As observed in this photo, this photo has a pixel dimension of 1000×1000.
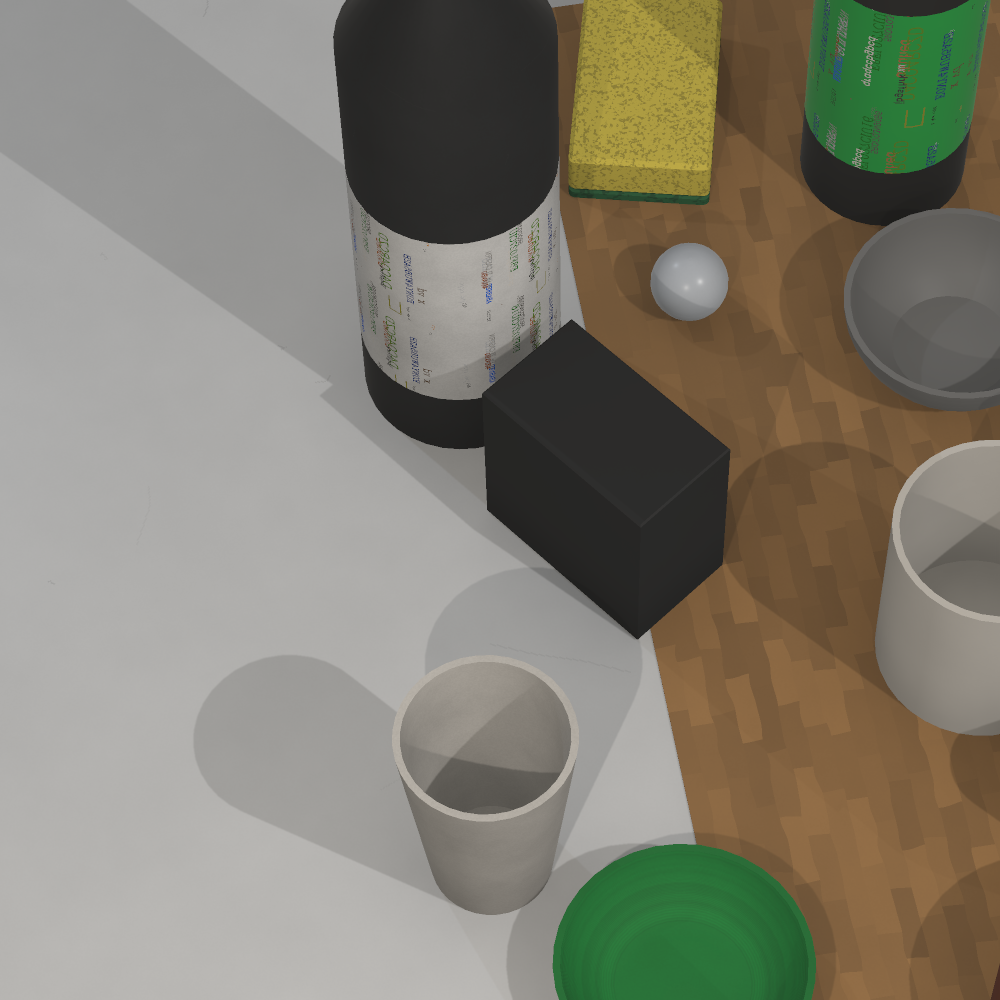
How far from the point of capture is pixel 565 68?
1.645 metres

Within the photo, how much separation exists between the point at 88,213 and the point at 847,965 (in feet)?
1.650

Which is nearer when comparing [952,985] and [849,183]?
[952,985]

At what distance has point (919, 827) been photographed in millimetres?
1435

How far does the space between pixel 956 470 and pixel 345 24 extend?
0.311m

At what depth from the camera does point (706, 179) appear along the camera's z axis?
1.584 m

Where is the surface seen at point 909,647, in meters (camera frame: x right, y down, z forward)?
(0.168, 0.060, 1.425)

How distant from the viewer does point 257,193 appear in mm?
1611

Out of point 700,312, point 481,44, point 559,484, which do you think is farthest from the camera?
point 700,312

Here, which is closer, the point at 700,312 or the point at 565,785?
the point at 565,785

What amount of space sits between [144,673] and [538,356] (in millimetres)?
217

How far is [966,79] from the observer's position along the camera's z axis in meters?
1.523

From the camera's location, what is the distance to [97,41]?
166.0cm

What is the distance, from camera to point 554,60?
135.6 cm

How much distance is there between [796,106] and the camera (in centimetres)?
163.0

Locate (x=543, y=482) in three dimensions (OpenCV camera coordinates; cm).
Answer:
(1.8, -0.7, 145.0)

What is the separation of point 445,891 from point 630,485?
0.182 m
